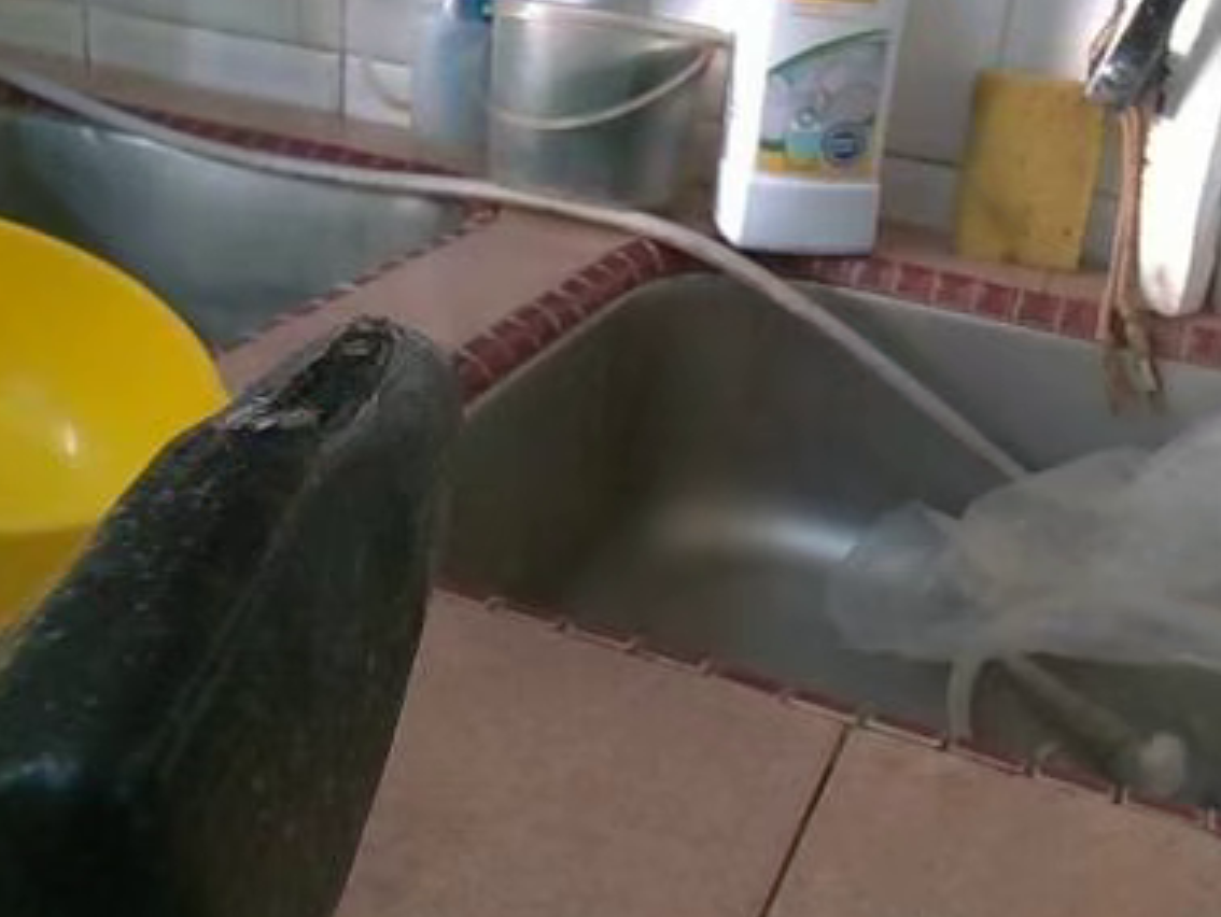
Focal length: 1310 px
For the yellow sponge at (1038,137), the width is 6.2 centimetres.
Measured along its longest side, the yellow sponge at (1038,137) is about 8.9 centimetres.
